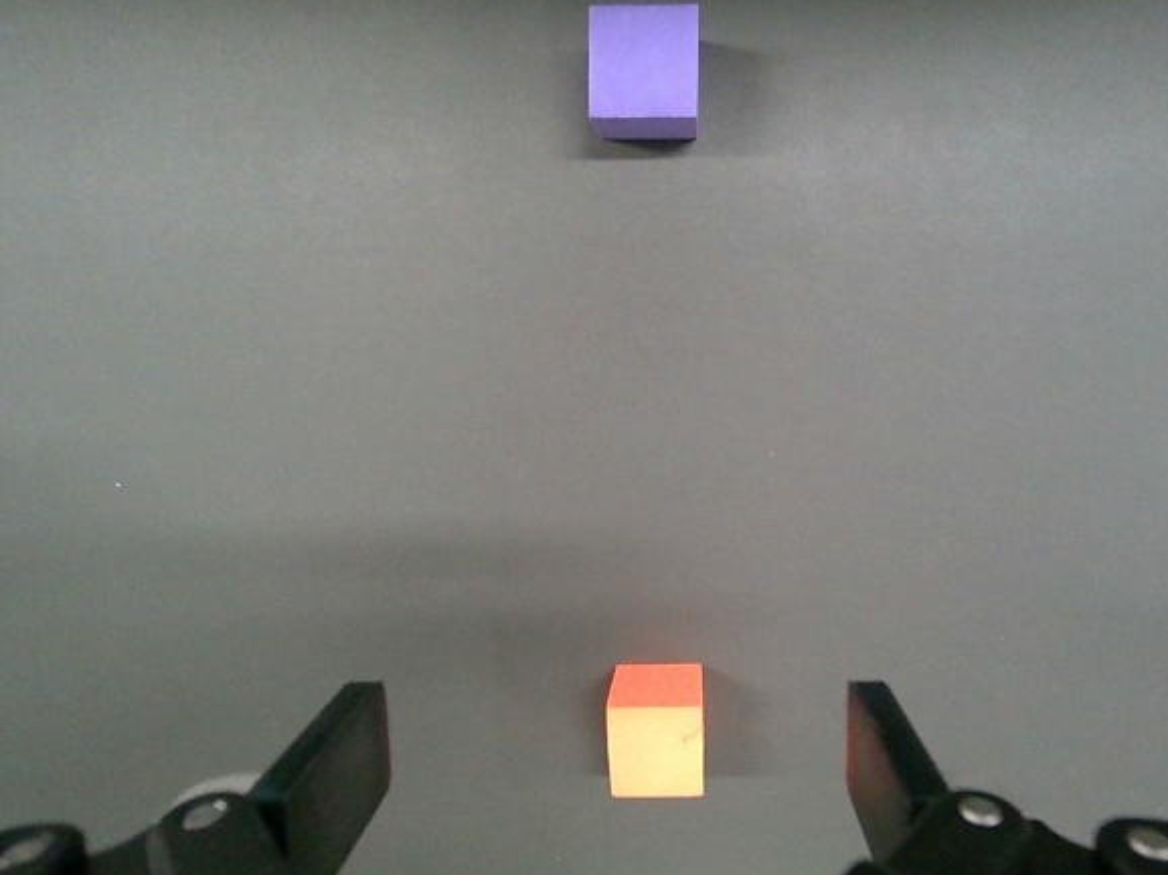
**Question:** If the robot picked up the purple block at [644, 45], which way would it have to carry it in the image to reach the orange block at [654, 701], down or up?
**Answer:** down

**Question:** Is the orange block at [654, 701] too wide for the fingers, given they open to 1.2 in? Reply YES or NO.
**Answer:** YES.

